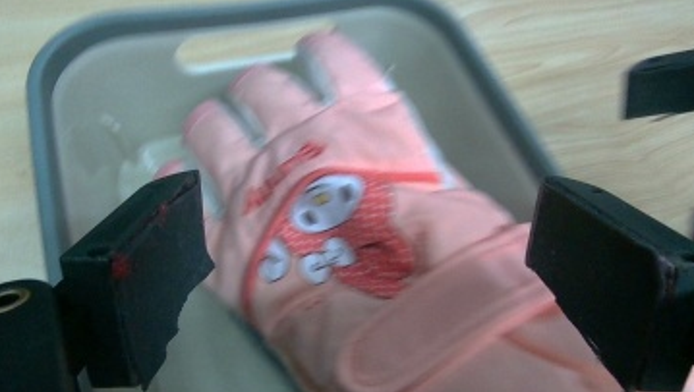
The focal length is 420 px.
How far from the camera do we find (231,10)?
18.5 centimetres

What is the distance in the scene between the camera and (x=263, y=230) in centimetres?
14.8

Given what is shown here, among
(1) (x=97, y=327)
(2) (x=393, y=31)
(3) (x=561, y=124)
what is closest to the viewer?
(1) (x=97, y=327)

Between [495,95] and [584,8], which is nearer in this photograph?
[495,95]

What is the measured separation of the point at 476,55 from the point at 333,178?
12.3 centimetres

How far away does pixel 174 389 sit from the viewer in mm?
187

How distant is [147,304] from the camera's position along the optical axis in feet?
0.241

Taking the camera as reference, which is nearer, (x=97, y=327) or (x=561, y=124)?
(x=97, y=327)

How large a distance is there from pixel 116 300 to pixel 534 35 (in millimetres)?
395

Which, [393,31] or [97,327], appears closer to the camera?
[97,327]

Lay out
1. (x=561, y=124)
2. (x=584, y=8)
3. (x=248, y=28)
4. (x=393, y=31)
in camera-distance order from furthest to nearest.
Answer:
(x=584, y=8)
(x=561, y=124)
(x=393, y=31)
(x=248, y=28)

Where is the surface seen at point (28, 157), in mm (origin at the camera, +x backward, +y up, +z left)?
(-222, 21, 176)

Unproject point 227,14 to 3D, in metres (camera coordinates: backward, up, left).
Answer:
(-0.185, 0.082, 0.054)

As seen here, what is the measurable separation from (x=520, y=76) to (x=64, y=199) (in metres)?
0.325

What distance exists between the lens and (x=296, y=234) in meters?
0.147

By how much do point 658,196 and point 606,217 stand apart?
11.64 inches

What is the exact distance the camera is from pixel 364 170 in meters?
0.129

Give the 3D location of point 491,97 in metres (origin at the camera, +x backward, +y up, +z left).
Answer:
(-0.204, 0.048, -0.070)

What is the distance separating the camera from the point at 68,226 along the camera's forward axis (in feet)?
0.449

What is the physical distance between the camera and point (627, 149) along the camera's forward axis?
329 millimetres

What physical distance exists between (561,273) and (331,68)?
11.2cm

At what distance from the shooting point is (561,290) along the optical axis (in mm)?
91

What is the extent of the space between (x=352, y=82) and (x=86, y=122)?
122 millimetres
